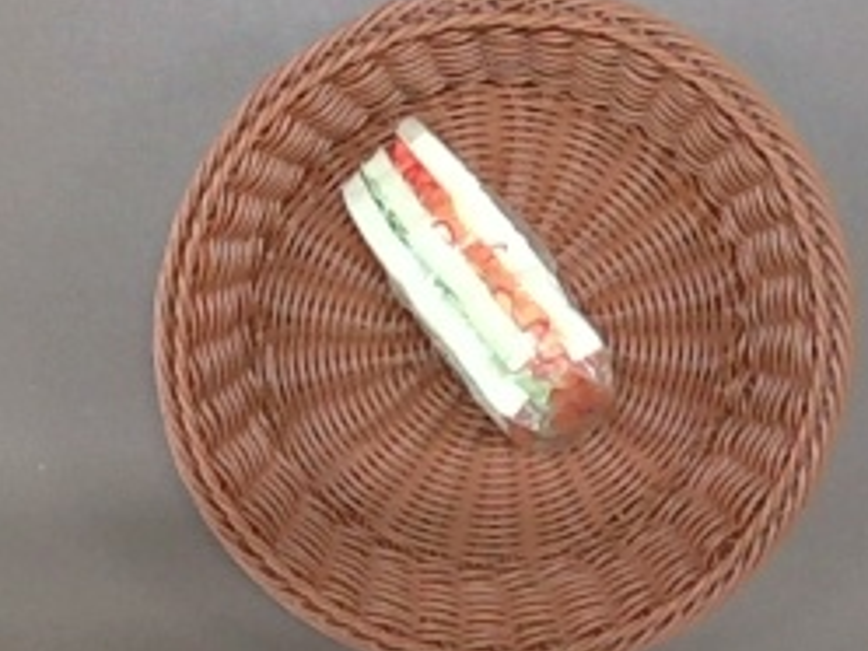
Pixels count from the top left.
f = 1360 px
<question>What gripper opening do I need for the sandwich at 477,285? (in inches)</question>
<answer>My estimate is 2.1 in.</answer>
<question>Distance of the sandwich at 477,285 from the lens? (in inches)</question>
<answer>The camera is 20.6 in from the sandwich at 477,285.</answer>
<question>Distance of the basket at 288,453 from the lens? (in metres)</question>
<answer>0.622 m from the camera.</answer>
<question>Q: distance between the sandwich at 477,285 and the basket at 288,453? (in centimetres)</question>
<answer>Looks like 14.3 cm.</answer>
